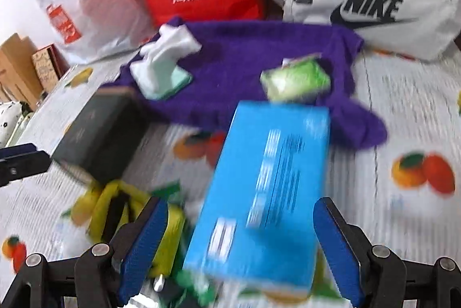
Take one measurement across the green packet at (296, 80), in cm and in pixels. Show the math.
Real size ≈ 8.0 cm
Opposite edges: (262, 86), (328, 75)
Size in the image = √((328 − 262)² + (86 − 75)²) = 67 px
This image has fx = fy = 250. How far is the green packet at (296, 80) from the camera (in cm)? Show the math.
Depth = focal length × real size ÷ size in the image = 250 × 8.0 ÷ 67 = 29.9 cm
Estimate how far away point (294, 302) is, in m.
0.166
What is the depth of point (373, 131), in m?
0.239
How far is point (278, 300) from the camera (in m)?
0.169
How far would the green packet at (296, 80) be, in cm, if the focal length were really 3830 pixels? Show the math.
Depth = focal length × real size ÷ size in the image = 3830 × 8.0 ÷ 67 = 457.3 cm
